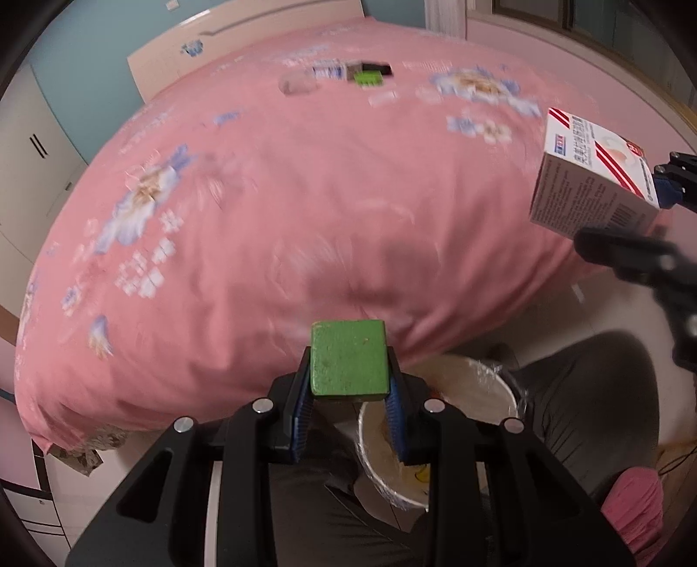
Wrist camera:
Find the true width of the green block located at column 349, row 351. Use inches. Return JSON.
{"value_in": 1.1}
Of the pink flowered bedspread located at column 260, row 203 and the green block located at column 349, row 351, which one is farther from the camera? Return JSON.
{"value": "pink flowered bedspread"}
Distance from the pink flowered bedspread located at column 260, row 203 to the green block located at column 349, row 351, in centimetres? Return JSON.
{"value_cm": 18.7}
